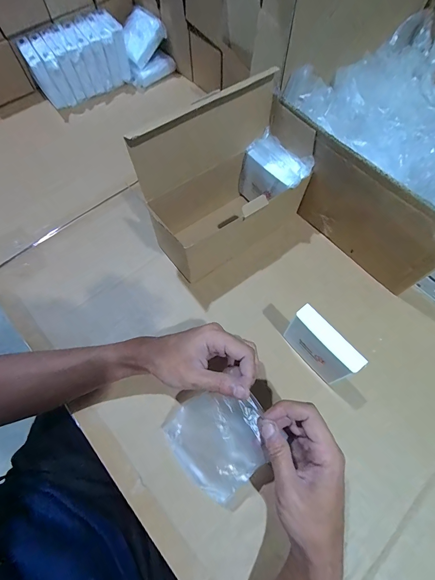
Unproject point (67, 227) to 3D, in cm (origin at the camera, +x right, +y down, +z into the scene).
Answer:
(-24.3, -10.2, 48.0)

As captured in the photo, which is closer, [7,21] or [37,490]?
[37,490]

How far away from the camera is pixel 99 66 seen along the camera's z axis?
0.589 m

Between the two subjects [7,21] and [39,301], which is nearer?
[39,301]

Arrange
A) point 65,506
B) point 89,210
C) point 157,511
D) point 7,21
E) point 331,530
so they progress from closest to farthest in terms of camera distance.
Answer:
point 331,530 → point 157,511 → point 65,506 → point 89,210 → point 7,21

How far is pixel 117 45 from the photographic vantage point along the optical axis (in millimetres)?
573

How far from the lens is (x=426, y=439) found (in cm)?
35.5

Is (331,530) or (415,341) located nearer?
(331,530)

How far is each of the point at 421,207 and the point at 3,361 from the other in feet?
1.614

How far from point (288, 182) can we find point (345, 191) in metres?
0.075

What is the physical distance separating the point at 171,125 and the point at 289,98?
7.01 inches

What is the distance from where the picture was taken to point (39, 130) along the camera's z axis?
584 mm

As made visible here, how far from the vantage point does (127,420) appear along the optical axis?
0.363 meters

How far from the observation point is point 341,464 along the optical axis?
26.7 cm

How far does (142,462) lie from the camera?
1.138ft

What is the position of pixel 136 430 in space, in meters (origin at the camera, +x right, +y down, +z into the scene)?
(-0.099, 0.172, 0.361)

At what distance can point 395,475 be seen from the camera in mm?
343

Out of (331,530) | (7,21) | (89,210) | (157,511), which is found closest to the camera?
(331,530)

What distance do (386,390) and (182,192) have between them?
1.245 ft

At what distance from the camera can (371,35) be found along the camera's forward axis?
42.8 cm

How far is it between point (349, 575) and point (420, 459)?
14.6 cm

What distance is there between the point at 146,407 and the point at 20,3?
0.820 metres

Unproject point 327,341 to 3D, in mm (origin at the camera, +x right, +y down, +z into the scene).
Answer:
(119, 56, 322)
